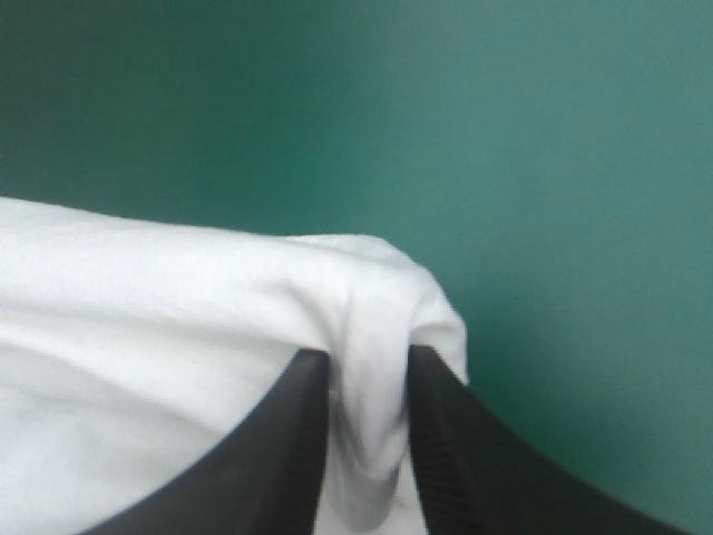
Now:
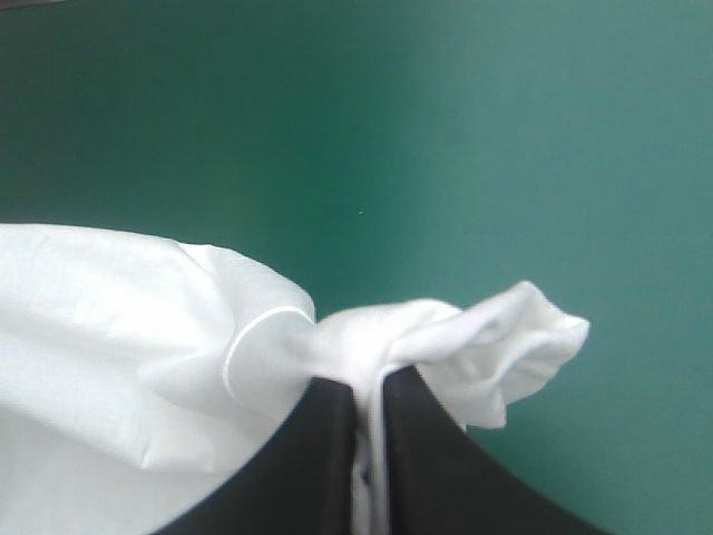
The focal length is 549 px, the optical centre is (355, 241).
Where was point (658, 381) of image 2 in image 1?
out of view
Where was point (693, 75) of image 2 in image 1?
out of view
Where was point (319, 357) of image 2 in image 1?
moved
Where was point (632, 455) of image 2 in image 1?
out of view
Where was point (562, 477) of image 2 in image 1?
out of view
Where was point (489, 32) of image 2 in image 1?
out of view
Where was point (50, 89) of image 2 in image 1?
out of view
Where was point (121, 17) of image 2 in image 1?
out of view
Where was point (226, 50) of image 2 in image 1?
out of view
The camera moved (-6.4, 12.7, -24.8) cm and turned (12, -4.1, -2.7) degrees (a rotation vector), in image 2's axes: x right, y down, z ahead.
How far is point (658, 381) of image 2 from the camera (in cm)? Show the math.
Same point in image 1: out of view, so can't triangulate
Depth ≈ 32.4 cm
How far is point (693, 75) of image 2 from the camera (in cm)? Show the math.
Same point in image 1: out of view, so can't triangulate
Depth ≈ 38.9 cm
